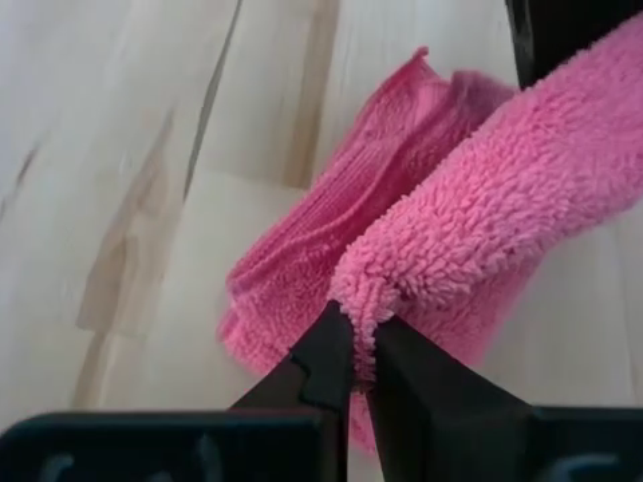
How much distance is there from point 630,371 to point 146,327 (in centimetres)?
17.5

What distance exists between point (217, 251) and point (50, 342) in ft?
0.19

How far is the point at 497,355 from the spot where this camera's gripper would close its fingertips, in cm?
7.4

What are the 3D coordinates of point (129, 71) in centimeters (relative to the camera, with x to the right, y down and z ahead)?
(-7.6, -6.7, 17.0)

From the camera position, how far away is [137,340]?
136mm

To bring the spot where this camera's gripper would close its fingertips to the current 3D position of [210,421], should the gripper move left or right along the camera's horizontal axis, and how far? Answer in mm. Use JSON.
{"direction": "left", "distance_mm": 17}

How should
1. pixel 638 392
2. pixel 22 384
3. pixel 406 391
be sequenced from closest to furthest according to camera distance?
pixel 406 391 < pixel 22 384 < pixel 638 392

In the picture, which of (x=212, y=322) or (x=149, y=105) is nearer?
(x=212, y=322)

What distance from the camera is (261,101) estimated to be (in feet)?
0.58

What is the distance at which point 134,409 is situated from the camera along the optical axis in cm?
12.9

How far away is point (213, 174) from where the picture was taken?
0.16 metres

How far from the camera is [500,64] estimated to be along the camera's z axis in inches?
8.13

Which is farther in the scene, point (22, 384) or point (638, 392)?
point (638, 392)

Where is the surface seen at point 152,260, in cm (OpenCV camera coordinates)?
(-5.7, 0.7, 14.6)

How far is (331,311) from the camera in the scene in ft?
0.32

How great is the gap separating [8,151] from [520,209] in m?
0.17

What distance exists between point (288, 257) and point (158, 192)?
0.189 ft

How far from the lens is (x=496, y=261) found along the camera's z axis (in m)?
0.10

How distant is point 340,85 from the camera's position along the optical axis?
0.611 ft

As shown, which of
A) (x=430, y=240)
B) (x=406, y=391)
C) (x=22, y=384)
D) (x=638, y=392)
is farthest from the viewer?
(x=638, y=392)

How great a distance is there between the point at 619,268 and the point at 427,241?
12.4 cm

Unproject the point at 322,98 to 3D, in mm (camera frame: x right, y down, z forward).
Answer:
(0, -60, 182)

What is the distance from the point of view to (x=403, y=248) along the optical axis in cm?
10.2

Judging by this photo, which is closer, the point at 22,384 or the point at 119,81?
the point at 22,384

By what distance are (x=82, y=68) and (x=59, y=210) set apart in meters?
0.06

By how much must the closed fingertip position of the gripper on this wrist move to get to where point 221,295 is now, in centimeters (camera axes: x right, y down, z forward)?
(-4.2, -0.2, 3.6)

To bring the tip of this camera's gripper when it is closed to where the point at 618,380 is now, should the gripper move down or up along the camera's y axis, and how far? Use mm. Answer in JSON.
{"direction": "down", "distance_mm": 32}
